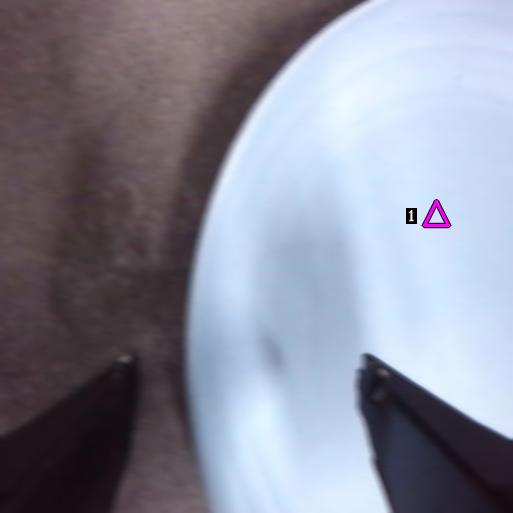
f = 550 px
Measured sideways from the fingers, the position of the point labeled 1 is 5.7 centimeters to the right.
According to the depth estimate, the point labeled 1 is 16.8 centimeters from the camera.
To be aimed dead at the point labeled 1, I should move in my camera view up.
